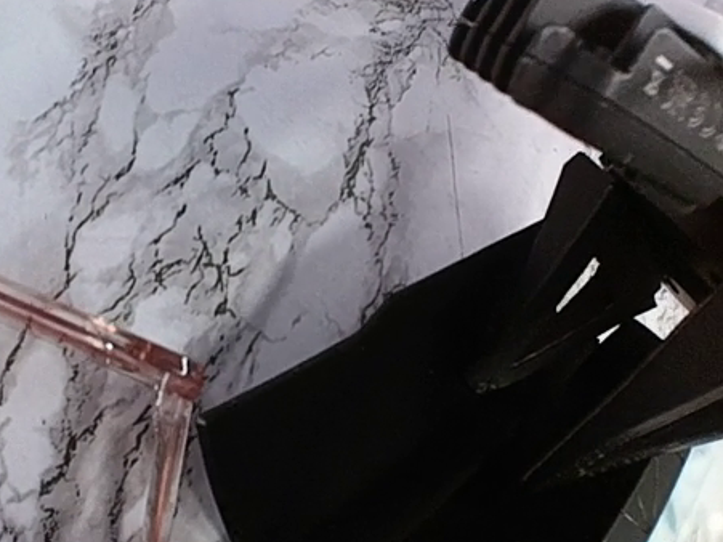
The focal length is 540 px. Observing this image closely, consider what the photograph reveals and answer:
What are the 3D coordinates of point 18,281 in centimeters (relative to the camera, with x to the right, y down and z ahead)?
(-8.2, 0.2, 11.2)

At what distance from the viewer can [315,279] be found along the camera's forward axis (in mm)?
159

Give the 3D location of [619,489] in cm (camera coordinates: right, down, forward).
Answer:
(7.2, 6.0, 13.0)

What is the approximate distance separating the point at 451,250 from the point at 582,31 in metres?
0.135

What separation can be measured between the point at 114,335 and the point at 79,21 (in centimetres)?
10.7

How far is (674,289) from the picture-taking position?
16.6 centimetres

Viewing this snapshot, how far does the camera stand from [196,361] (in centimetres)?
13.0

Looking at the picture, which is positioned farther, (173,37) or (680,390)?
(173,37)

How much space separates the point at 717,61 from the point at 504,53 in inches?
1.33

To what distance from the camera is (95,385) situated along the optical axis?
0.373 ft

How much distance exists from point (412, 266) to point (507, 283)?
3.4cm

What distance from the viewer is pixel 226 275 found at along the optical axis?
0.144 meters

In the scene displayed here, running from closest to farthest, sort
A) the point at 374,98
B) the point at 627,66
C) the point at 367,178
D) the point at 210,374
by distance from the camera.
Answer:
the point at 627,66 → the point at 210,374 → the point at 367,178 → the point at 374,98

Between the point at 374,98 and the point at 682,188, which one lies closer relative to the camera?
the point at 682,188

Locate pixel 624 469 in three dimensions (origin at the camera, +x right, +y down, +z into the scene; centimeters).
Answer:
(7.6, 5.6, 13.6)

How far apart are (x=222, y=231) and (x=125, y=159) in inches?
1.37

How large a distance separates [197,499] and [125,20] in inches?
5.98

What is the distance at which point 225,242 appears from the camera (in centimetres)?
14.8

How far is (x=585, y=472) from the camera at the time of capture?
0.133 metres

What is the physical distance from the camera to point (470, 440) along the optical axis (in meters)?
0.156

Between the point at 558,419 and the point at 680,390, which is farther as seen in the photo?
the point at 558,419

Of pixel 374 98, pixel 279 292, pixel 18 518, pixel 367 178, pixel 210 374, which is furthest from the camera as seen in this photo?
pixel 374 98

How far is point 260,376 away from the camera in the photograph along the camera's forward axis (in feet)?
0.452
